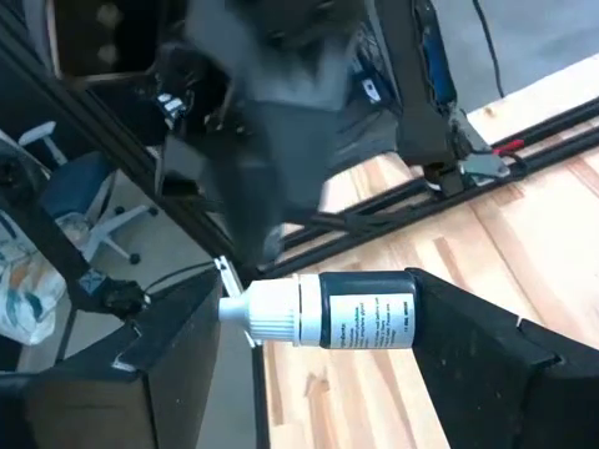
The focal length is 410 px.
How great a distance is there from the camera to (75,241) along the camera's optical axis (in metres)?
2.52

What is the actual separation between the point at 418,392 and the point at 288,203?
45.9 centimetres

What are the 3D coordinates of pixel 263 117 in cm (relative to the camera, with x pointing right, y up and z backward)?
(-1.1, 3.3, -12.4)

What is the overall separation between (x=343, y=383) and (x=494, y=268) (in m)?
0.25

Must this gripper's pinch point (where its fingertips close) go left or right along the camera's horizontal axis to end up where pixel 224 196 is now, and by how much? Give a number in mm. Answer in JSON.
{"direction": "left", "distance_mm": 36}

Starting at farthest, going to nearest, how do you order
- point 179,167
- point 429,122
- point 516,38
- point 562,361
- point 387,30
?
1. point 516,38
2. point 429,122
3. point 387,30
4. point 179,167
5. point 562,361

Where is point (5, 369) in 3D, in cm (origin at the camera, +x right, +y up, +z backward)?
(-160.7, -79.5, -213.2)

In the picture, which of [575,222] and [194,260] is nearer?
[575,222]

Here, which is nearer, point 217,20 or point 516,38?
point 217,20

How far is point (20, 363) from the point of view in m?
2.28

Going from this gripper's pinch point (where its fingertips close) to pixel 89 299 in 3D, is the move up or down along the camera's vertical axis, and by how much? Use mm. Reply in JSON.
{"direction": "down", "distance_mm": 111}

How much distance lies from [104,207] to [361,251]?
285.9cm

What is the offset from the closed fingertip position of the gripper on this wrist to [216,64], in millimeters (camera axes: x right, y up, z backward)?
(-34, 72, -25)

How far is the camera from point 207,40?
132 mm

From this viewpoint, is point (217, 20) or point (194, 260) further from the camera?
point (194, 260)

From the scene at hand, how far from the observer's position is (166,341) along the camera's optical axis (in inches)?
2.64

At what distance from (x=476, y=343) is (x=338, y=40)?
0.11 m

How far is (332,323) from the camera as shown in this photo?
9.2 cm

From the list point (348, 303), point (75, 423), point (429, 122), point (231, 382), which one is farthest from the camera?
point (231, 382)

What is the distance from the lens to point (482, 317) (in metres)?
0.08

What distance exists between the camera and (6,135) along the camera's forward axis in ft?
8.46

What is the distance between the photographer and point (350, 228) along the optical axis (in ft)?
2.13

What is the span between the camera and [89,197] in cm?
227.1

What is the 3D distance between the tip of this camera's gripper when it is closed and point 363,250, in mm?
569

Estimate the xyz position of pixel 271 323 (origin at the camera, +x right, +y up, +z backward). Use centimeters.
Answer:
(-0.7, -2.3, -9.3)

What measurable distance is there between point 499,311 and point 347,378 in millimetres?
503

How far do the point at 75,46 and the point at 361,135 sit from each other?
1826mm
